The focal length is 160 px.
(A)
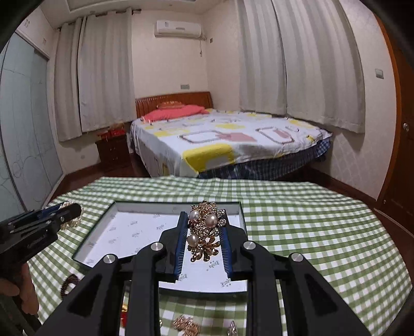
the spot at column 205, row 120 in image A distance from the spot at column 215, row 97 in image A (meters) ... 1.5
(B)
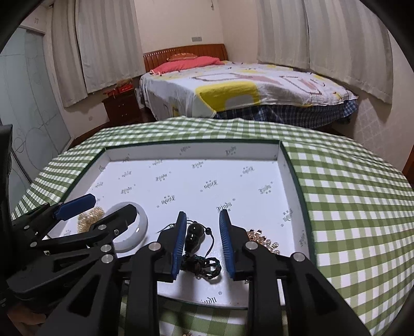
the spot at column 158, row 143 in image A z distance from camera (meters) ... 0.8
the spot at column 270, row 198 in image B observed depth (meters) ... 0.2
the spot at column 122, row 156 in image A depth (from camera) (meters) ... 2.1
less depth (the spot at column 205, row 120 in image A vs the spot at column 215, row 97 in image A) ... spot at column 205, row 120 in image A
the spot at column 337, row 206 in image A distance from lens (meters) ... 0.3
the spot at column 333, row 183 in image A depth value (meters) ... 1.2
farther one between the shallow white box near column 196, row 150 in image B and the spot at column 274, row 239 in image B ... shallow white box near column 196, row 150 in image B
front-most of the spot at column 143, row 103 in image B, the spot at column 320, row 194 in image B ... spot at column 320, row 194 in image B
